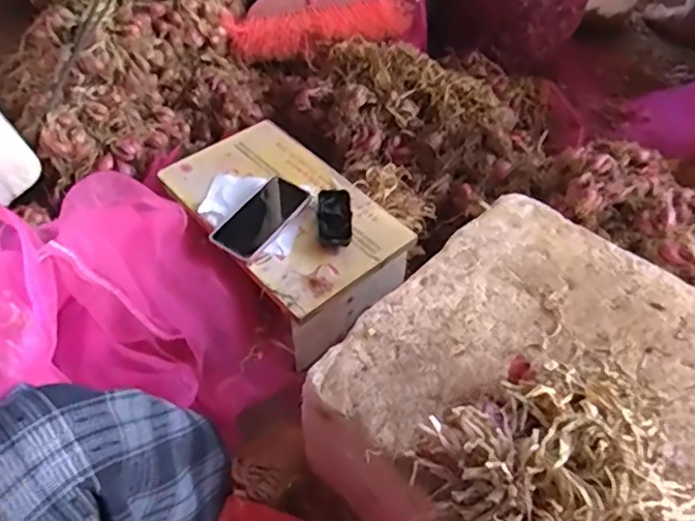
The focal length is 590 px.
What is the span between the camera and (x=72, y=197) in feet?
2.642

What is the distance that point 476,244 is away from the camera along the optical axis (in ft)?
2.310

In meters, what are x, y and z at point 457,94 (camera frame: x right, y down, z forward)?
(0.206, -0.310, 1.095)

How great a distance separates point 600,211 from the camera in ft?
2.868

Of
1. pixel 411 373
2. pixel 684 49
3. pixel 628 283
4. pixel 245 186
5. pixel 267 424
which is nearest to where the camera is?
pixel 411 373

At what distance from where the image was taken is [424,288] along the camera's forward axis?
2.175ft

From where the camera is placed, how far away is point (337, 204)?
891 mm

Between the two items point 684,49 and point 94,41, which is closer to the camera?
point 94,41

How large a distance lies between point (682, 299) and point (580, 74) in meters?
1.111

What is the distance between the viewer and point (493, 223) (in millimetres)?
728

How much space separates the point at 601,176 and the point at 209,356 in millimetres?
642

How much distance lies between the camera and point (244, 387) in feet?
2.616

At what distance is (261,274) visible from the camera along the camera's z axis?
833mm

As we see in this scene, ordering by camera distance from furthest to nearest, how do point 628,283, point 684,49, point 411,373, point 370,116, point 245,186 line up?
point 684,49
point 370,116
point 245,186
point 628,283
point 411,373

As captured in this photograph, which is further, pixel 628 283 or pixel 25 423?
pixel 628 283

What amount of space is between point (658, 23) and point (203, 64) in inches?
58.83

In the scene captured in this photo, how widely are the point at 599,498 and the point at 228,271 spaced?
597mm

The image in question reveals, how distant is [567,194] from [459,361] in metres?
0.427

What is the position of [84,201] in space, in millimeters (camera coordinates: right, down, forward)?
(-367, -83, 814)

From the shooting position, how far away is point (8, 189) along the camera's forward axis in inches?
35.22

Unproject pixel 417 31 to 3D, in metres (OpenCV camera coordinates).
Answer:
(0.158, -0.519, 1.327)

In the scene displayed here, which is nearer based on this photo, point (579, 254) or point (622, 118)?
point (579, 254)

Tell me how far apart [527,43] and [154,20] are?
87.9 cm
